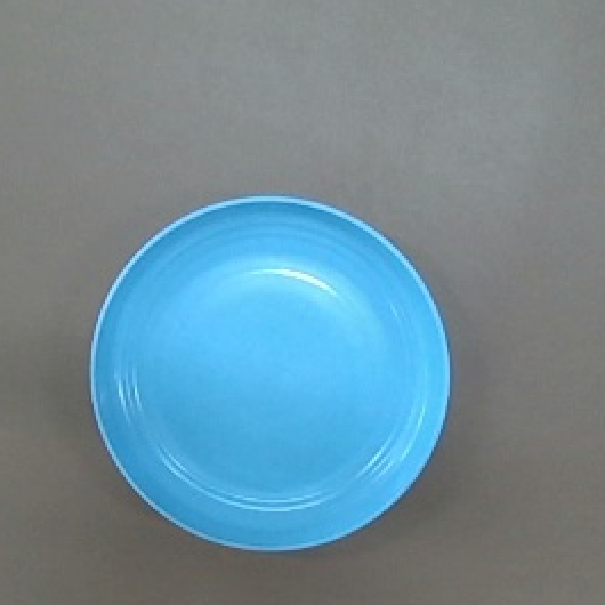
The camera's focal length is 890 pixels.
Is the blue plate small enough across to fit a 0.31 m opening?
Yes

Distance of the blue plate from the lens (m)? Number only.
0.500

